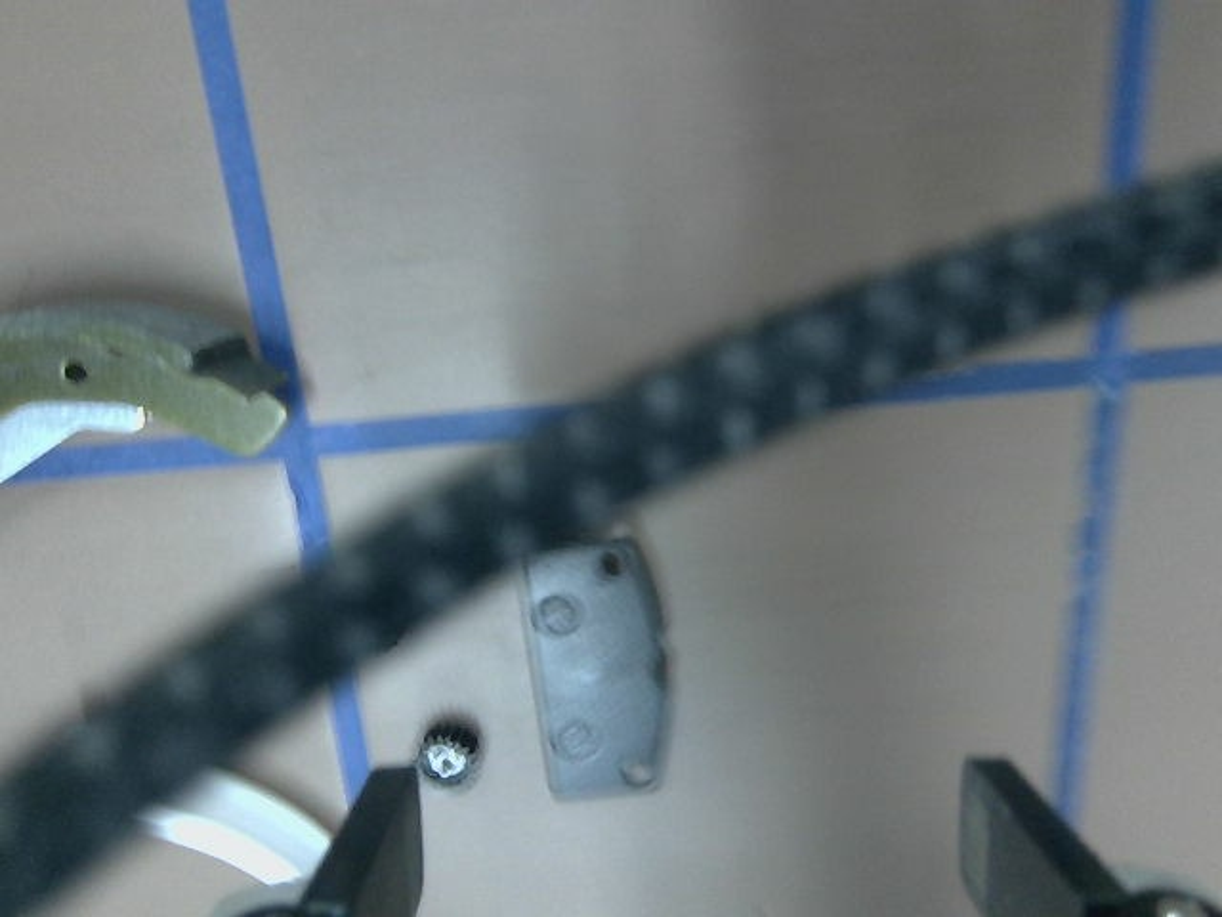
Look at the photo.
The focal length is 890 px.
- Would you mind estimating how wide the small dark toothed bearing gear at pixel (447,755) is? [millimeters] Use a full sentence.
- The span of the small dark toothed bearing gear at pixel (447,755) from edge to edge is 19 millimetres.
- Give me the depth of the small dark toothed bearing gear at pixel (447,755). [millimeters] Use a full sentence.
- Relative to the camera, the small dark toothed bearing gear at pixel (447,755) sits at a depth of 291 millimetres.
